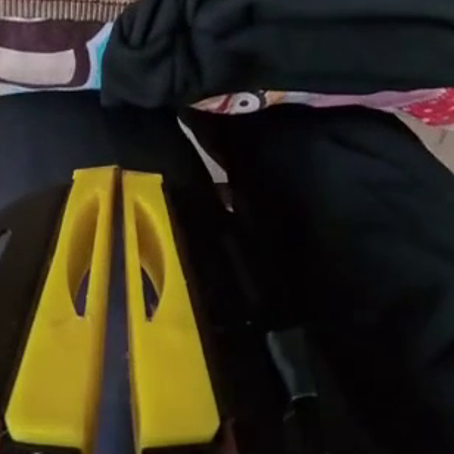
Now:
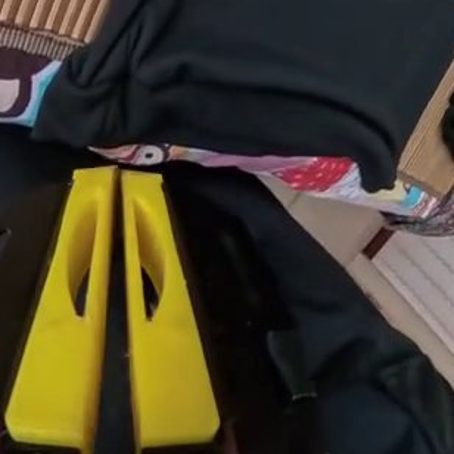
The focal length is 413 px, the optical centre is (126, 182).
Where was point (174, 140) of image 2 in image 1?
[268, 85]
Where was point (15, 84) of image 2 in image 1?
[70, 54]
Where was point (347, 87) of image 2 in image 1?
out of view
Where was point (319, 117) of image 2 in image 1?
[435, 44]
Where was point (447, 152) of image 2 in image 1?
out of view
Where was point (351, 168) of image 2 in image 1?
out of view
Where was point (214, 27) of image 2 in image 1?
out of view
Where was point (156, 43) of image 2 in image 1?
out of view
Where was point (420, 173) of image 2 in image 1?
out of view
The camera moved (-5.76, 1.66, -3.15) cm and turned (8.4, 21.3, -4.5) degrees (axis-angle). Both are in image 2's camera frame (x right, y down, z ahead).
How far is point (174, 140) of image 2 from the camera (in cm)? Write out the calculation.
Same point in image 1: (268, 85)
Lens distortion: too large to triangulate
Depth ≈ 40.4 cm
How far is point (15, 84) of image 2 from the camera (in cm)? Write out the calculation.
Same point in image 1: (70, 54)
Lens distortion: small
Without the rotation = (70, 54) rotated by (-8.4, -21.3, 4.5) degrees = (-88, 96)
Disparity in x = -88 - 15 = -103 px
Pixels from centre = -88 - 126 = -214 px
Depth = (focal length * move right - pixels from centre * move ahead) / disparity = (413 * (-5.76) - (-214) * (-3.15)) / (-103) = (-2378.88 - 674.1) / (-103) = -3052.98 / (-103) = 29.6 cm
